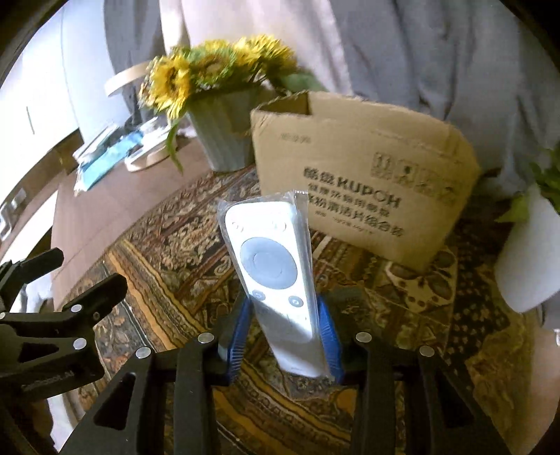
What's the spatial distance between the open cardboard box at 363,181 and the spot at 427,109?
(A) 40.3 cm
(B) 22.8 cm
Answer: (B)
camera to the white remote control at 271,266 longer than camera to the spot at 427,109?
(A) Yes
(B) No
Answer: (B)
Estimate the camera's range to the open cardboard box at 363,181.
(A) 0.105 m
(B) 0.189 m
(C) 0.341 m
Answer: (B)
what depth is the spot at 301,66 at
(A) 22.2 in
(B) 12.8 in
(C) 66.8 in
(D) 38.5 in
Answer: (B)
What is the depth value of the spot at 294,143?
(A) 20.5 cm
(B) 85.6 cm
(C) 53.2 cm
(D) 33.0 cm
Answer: (A)
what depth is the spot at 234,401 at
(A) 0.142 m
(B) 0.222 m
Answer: (A)
